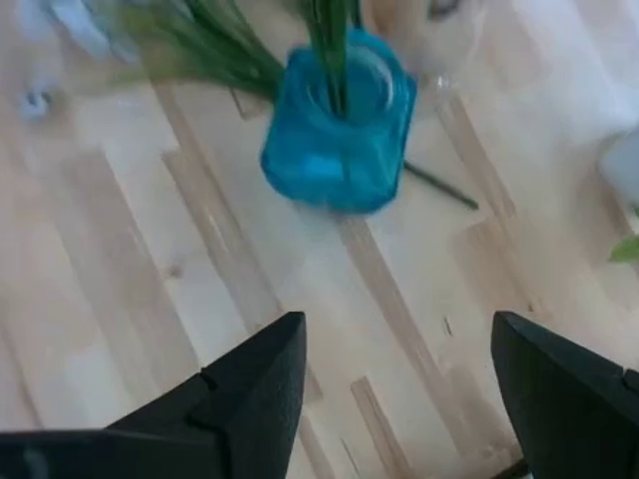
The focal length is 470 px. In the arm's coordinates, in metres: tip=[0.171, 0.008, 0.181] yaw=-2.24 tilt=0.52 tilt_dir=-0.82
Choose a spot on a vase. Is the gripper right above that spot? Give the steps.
Vase: pixel (338, 121)
Spot straight below the gripper: (357, 329)
Error right in the image: about -0.017 m
Error up in the image: about 0.090 m
Image right, in the arm's axes = (cos(yaw), sin(yaw)) = (cos(-2.24), sin(-2.24)) = (-0.620, -0.784)
Image up, in the arm's axes = (-sin(yaw), cos(yaw)) = (0.784, -0.620)
Move = error right * image right + error up * image up = -0.017 * (-0.620, -0.784) + 0.090 * (0.784, -0.620) = (0.081, -0.042) m
New position = tip + move = (0.171, 0.008) + (0.081, -0.042) = (0.252, -0.034) m
Length of the move = sqrt(0.081^2 + (-0.042)^2) = 0.091 m
Lined up (within 0.02 m)? 0.091 >= 0.02, so no
